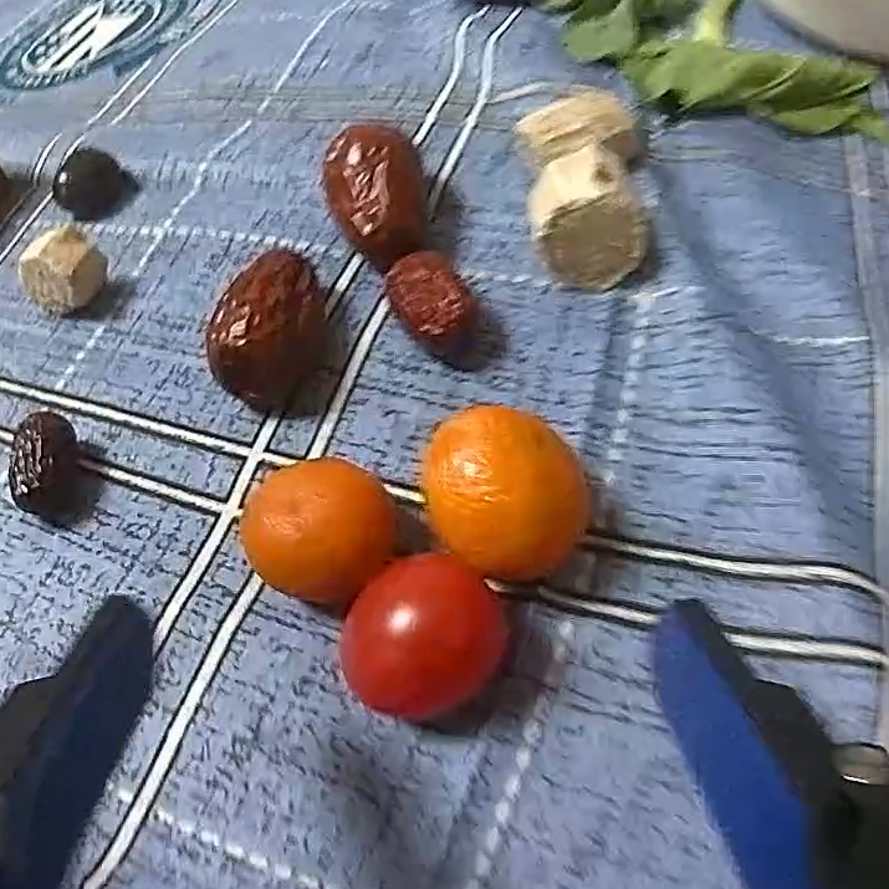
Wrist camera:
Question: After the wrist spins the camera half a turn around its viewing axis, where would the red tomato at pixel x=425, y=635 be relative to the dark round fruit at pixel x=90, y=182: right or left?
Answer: left

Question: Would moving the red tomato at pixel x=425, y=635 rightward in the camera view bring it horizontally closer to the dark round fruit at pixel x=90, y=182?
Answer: no

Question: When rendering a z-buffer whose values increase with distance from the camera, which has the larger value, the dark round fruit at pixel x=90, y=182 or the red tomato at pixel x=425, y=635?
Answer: the dark round fruit

